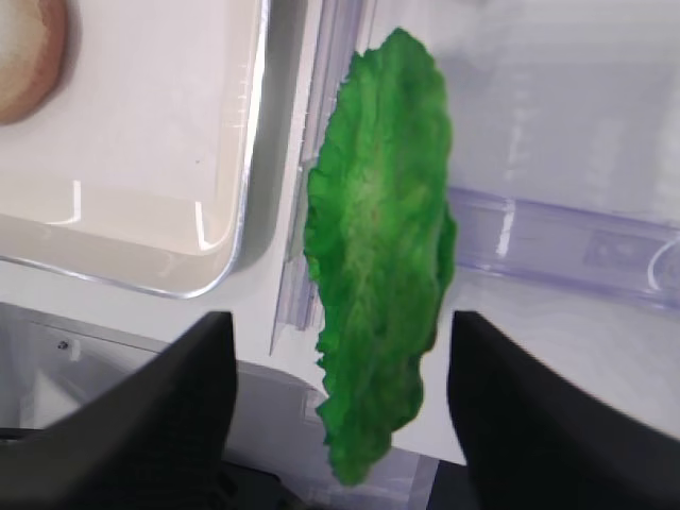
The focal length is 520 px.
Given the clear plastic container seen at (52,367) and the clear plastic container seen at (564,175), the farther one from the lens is the clear plastic container seen at (52,367).
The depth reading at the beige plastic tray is 231 millimeters.
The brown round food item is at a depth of 204 millimeters.
